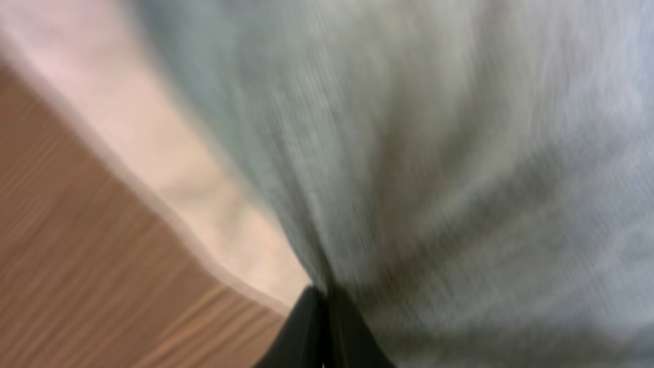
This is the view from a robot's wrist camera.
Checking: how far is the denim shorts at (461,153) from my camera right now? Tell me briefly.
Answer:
Close to 0.177 m.
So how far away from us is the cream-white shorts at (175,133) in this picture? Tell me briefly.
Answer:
Depth: 0.205 m.
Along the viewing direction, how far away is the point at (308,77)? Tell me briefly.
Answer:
0.184 m.
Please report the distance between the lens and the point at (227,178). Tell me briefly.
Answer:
Its depth is about 0.201 m.
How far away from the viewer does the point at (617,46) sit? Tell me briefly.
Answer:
Maybe 0.162 m.
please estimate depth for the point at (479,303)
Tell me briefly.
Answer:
About 0.180 m from the camera.
